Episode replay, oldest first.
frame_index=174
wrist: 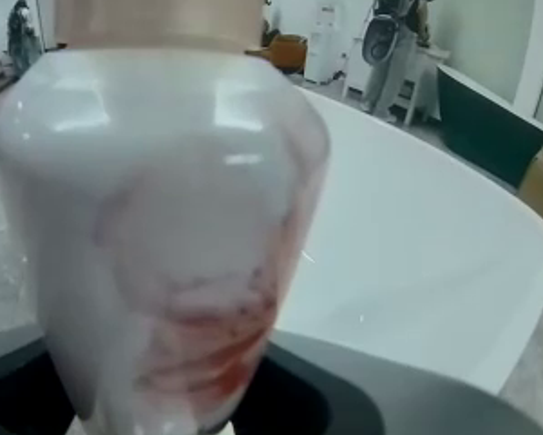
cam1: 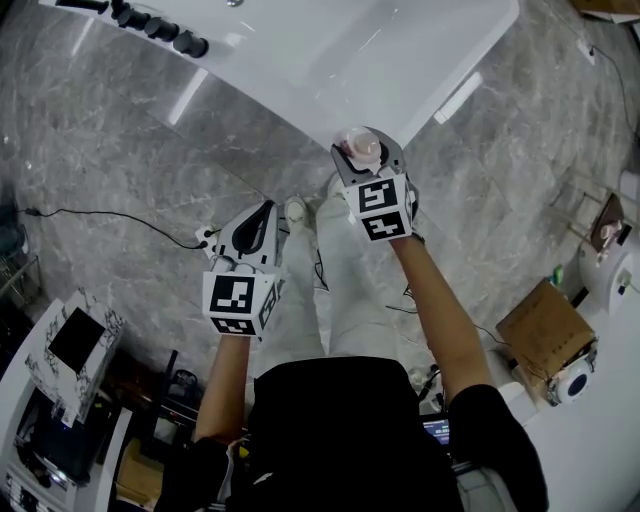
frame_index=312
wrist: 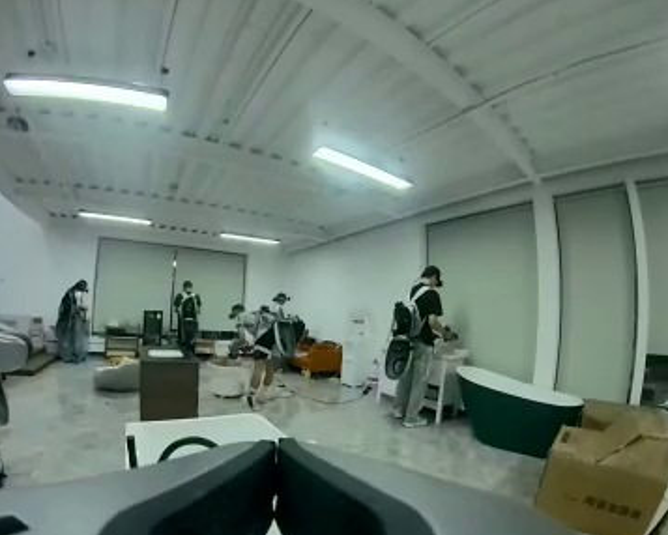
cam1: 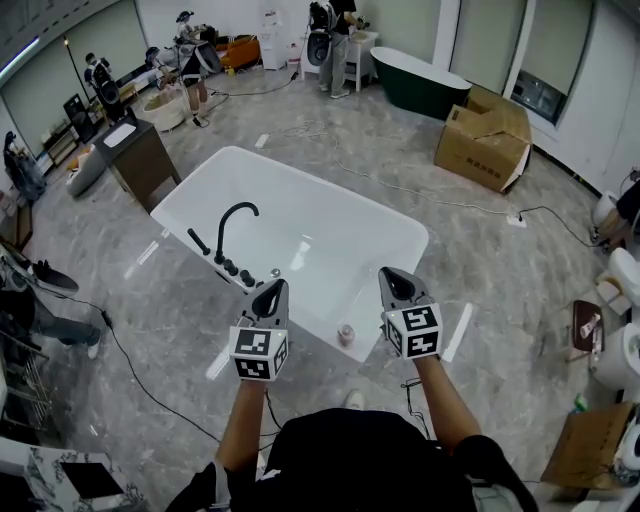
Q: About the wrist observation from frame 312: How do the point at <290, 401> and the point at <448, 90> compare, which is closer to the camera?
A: point at <448, 90>
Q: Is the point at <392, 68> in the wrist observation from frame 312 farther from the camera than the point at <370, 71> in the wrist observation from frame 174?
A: Nope.
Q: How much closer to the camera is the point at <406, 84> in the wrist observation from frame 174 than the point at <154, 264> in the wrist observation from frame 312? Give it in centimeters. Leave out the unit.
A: 241
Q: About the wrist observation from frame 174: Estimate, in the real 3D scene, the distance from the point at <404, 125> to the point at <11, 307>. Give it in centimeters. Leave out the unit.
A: 346
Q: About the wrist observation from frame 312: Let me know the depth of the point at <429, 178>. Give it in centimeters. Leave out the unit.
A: 354
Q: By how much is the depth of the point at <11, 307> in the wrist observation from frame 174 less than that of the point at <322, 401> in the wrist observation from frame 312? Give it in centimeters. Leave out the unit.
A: 284
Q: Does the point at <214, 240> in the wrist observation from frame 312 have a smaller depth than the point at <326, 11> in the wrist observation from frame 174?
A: Nope.
